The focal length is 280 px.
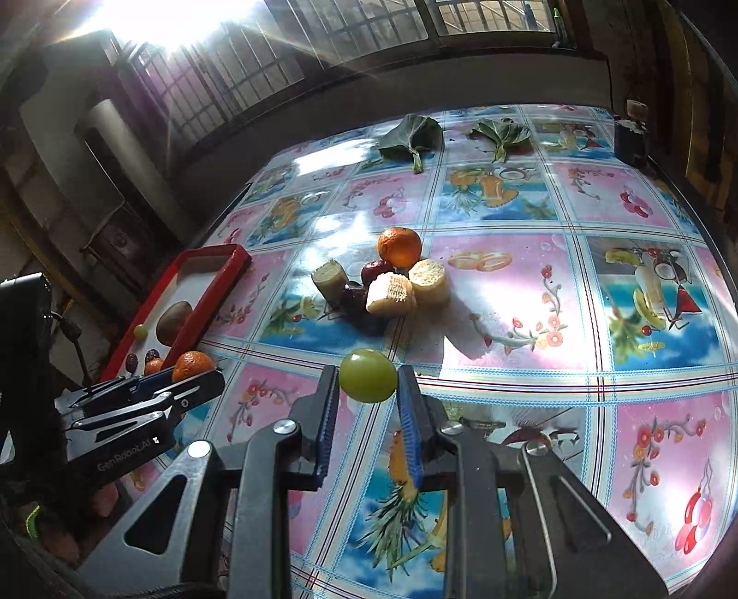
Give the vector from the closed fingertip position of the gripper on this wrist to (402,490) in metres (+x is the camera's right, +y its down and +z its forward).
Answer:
(0.020, 0.070, 0.006)

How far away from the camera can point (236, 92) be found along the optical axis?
1.28m

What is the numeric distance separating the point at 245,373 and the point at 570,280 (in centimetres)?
28.3

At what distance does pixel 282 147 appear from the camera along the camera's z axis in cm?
133.3

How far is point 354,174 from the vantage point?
414mm

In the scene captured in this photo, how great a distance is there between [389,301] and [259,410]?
134 mm

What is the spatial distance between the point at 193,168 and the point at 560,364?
7.056ft

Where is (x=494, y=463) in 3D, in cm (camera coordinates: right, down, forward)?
(3.5, 4.4, 6.3)

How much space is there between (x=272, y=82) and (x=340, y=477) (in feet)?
6.02

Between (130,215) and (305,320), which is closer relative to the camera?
(305,320)

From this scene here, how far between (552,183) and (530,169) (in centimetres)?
4.2

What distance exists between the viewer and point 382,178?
370mm

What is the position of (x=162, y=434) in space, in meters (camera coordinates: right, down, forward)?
(-0.098, 0.063, 0.099)

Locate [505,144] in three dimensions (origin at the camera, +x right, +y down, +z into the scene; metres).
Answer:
(0.195, -0.221, 0.315)

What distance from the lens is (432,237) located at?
257mm

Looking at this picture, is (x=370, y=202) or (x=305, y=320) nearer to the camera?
(x=305, y=320)

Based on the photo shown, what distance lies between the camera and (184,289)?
15.55 inches

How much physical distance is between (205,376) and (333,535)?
13.2 centimetres

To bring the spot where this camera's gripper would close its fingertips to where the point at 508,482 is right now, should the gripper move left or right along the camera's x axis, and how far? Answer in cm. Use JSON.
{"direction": "right", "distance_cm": 3.9}

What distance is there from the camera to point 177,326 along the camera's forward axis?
0.28m

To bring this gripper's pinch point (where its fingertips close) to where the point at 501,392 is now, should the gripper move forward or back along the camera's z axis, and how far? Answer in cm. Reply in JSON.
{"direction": "forward", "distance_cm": 2.2}

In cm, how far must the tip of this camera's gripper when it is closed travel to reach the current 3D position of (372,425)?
5.7

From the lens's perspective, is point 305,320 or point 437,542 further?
point 305,320

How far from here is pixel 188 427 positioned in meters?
0.22

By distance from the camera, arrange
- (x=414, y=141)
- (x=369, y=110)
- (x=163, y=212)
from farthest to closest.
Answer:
(x=163, y=212) > (x=369, y=110) > (x=414, y=141)

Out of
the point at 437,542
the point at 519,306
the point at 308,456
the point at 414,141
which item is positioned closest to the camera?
the point at 308,456

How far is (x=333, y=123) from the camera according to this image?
1177 mm
